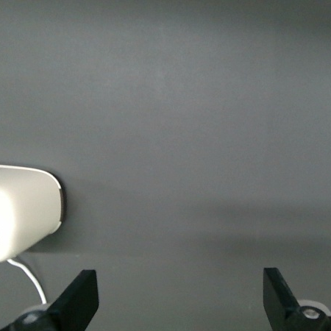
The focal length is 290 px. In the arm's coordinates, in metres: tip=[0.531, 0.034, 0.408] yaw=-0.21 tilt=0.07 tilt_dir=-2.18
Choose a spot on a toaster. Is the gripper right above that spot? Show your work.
Toaster: at (6, 213)
Where the gripper would land: (199, 179)
Gap right in the image: about -0.293 m
Gap up in the image: about -0.023 m
Image right, in the arm's axes = (cos(yaw), sin(yaw)) = (cos(-0.21), sin(-0.21)) = (0.978, -0.208)
Image up, in the arm's axes = (-sin(yaw), cos(yaw)) = (0.208, 0.978)
Move = gap right * image right + gap up * image up = -0.293 * (0.978, -0.208) + (-0.023) * (0.208, 0.978) = (-0.291, 0.038) m
Target = tip + move = (0.531, 0.034) + (-0.291, 0.038) = (0.240, 0.072) m
Distance to move = sqrt((-0.291)^2 + 0.038^2) = 0.293 m
Lined up (within 0.02 m)? 0.293 >= 0.02, so no
